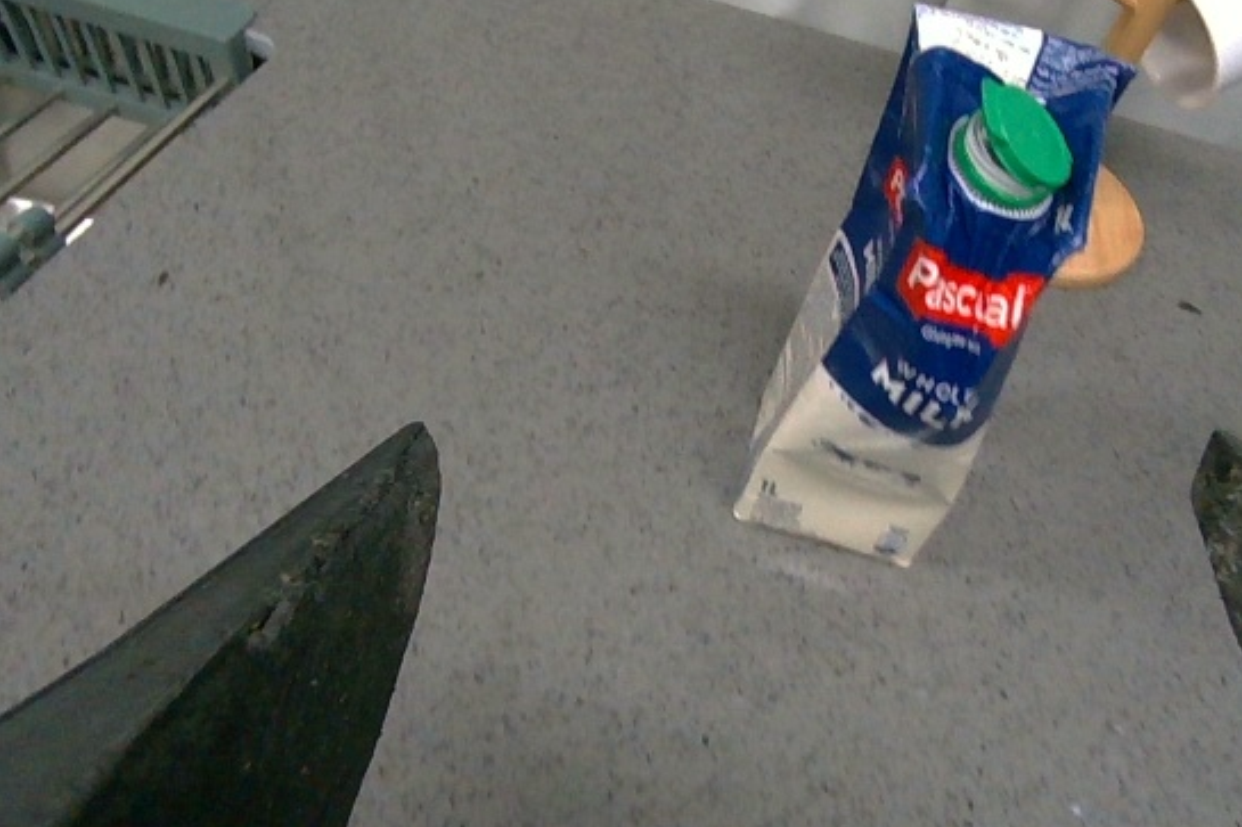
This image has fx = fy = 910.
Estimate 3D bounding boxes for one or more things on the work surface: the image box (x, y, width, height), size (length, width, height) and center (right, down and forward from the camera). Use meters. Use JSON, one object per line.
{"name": "blue milk carton", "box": [734, 5, 401, 560], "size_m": [0.080, 0.069, 0.201], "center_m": [0.090, -0.018, 0.294]}

